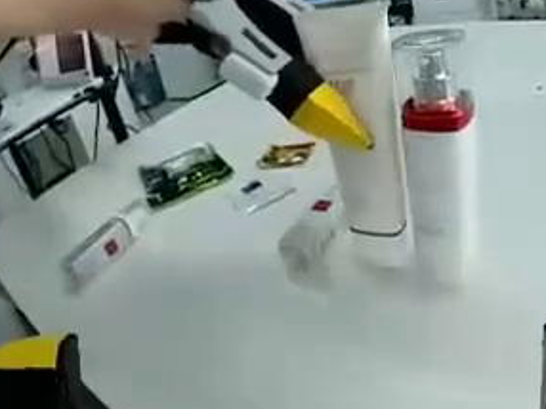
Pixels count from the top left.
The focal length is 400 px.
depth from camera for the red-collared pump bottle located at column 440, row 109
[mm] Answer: 209
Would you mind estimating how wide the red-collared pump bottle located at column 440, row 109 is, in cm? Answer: 4.1
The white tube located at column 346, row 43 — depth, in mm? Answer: 232
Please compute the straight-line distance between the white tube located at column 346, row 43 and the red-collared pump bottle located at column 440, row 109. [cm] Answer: 6.8
